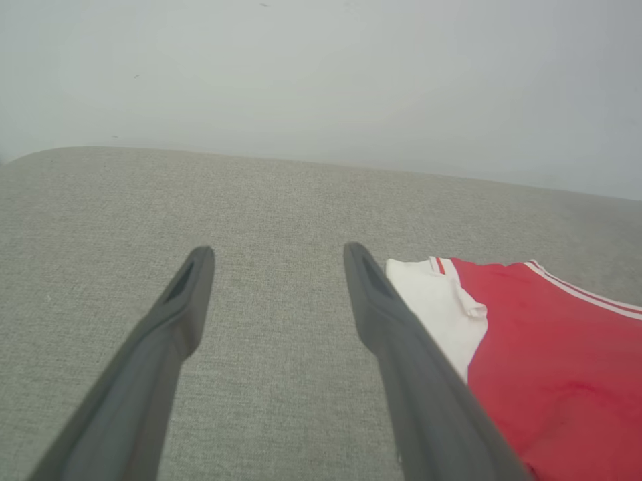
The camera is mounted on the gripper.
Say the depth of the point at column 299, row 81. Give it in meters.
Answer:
0.523 meters
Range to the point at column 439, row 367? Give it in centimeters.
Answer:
6.6 centimeters
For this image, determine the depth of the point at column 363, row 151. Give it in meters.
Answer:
0.606 meters
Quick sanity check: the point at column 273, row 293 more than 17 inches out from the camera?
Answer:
No
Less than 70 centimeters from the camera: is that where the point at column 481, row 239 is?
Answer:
Yes
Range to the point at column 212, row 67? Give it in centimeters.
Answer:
50.2 centimeters
